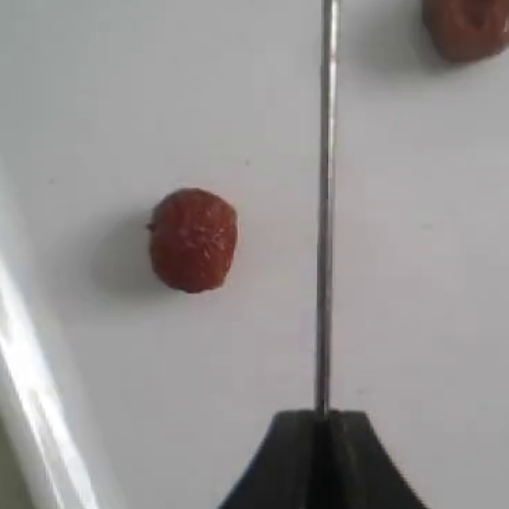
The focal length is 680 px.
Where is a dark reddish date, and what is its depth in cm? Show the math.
Location: (192, 227)
Opposite edges: (193, 189), (193, 292)
Size in pixels = 292 − 189 = 103 px
True size ≈ 2.6 cm
Distance = focal length × true size ÷ size in pixels = 680 × 2.6 ÷ 103 = 17.2 cm
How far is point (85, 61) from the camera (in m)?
0.185
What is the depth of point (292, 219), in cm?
18.7
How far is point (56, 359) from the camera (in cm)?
19.0
